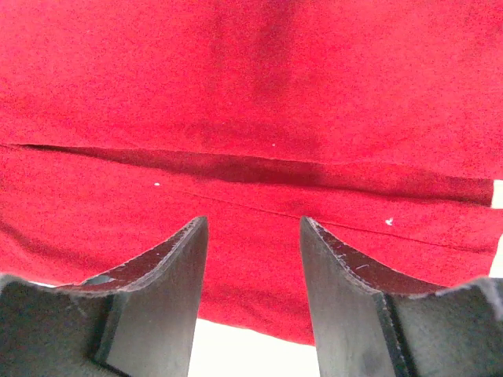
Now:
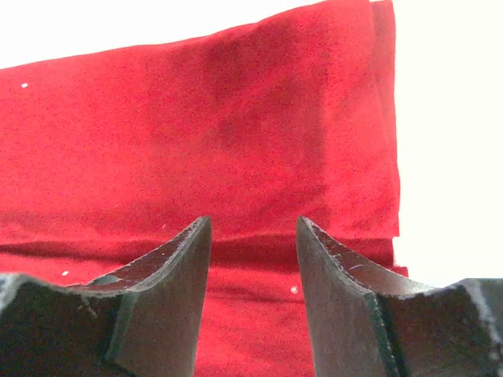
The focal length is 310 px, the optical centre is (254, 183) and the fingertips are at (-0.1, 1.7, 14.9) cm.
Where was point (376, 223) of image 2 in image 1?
[488, 164]
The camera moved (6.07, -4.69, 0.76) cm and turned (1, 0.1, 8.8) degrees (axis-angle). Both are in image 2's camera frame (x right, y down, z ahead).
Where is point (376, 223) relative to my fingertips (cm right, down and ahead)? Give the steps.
In image 1: (488, 164)
Lens distortion: small
With the camera's turn undone = (488, 164) rotated by (-1, -0.1, -8.8) degrees = (481, 134)
Disparity in x = 481 − 376 = 105 px
Pixels from centre = 481 − 254 = 227 px
Depth = (focal length × move right − pixels from centre × move ahead) ÷ disparity = (310 × 6.07 − 227 × 0.76) ÷ 105 = (1881.7 − 172.52) ÷ 105 = 1709.18 ÷ 105 = 16.3 cm
Right of the camera = (x − centre x) × depth ÷ focal length = (376 − 254) × 16.3 ÷ 310 = 6.4 cm
Down from the camera = (y − centre y) × depth ÷ focal length = (223 − 183) × 16.3 ÷ 310 = 2.1 cm
From the fingertips = (right, down, depth) − fingertips = (6.4, 2.1, 16.3) − (-0.1, 1.7, 14.9) = (6.5, 0.4, 1.4) cm
Would closing now pinch that exact spot? no
